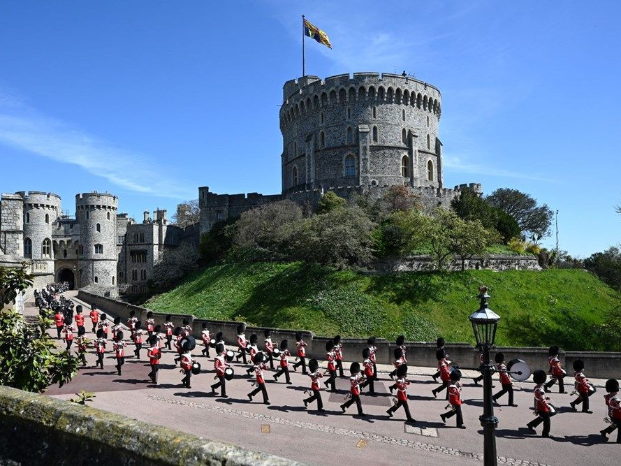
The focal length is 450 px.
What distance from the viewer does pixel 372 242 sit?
120 ft

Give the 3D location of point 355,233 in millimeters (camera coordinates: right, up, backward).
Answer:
(3437, 3, -34881)

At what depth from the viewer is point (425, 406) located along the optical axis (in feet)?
42.7

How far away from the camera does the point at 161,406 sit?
483 inches

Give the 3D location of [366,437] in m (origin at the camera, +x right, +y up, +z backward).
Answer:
(1.29, -4.72, -10.48)

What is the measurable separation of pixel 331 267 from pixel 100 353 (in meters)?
19.9

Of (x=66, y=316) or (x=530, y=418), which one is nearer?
(x=530, y=418)

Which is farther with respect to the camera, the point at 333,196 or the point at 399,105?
the point at 399,105

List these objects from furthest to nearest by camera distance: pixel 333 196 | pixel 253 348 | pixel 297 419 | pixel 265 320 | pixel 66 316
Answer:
1. pixel 333 196
2. pixel 265 320
3. pixel 66 316
4. pixel 253 348
5. pixel 297 419

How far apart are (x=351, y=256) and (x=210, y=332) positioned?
14492 millimetres

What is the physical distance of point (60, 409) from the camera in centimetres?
392

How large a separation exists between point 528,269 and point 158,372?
30.5 m

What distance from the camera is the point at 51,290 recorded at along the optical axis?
4164 centimetres

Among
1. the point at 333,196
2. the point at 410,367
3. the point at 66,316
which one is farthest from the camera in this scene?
the point at 333,196

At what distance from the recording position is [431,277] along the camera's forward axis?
31.6 m

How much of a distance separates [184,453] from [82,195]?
6951cm

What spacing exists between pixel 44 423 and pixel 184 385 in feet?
37.5

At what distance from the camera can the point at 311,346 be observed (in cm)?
2001

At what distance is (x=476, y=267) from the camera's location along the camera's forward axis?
3534 centimetres

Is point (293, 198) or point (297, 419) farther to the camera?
point (293, 198)

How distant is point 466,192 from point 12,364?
1837 inches

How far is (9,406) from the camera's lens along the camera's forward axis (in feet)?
13.8

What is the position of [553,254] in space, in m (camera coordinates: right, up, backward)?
(23.24, -2.07, -43.80)
